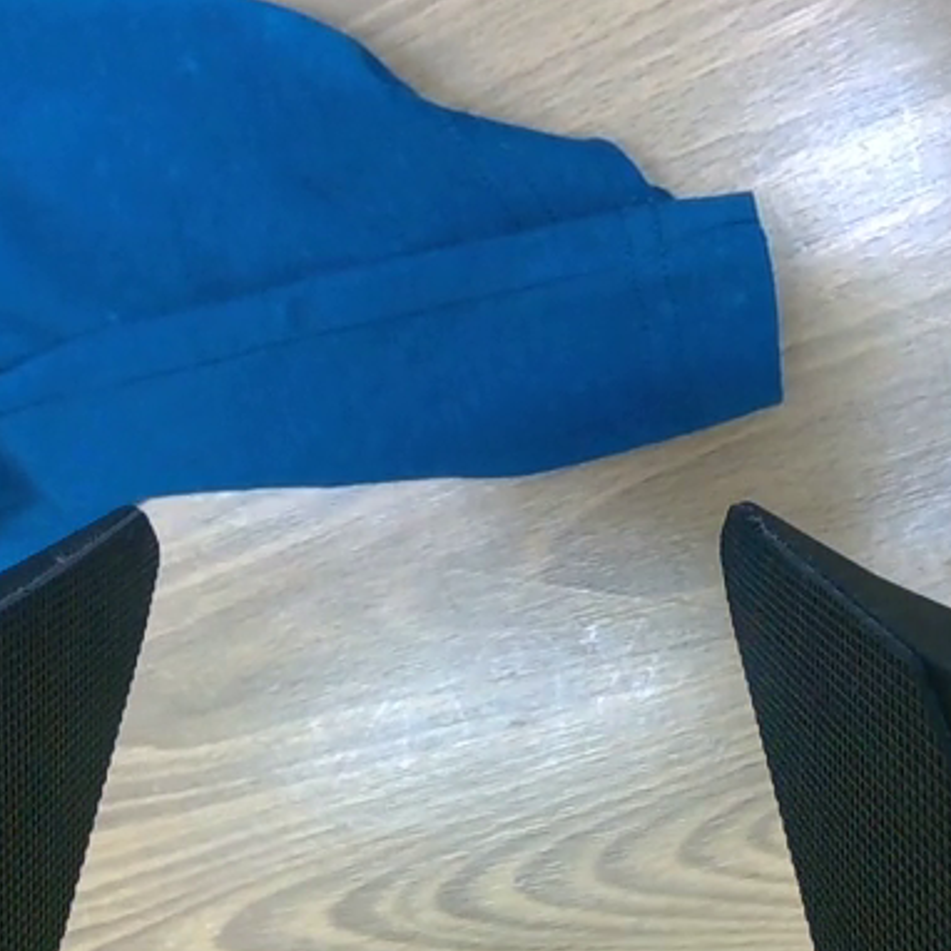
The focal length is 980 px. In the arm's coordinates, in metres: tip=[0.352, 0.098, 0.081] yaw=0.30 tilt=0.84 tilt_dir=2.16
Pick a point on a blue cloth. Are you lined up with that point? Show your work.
Blue cloth: pixel (43, 245)
Spot straight below the gripper: (536, 471)
Gap right in the picture ≈ -0.124 m
Gap up in the picture ≈ 0.052 m
Picture right, in the arm's axes = (cos(yaw), sin(yaw)) = (cos(0.30), sin(0.30)) = (0.955, 0.296)
Picture up, in the arm's axes = (-sin(yaw), cos(yaw)) = (-0.296, 0.955)
Move = gap right × picture right + gap up × picture up = -0.124 × (0.955, 0.296) + 0.052 × (-0.296, 0.955) = (-0.134, 0.013) m
Goal = tip + move = (0.352, 0.098) + (-0.134, 0.013) = (0.218, 0.111) m
Distance to move = √((-0.134)² + 0.013²) = 0.135 m
Lined up (within 0.02 m)? 0.135 ≥ 0.02, so no
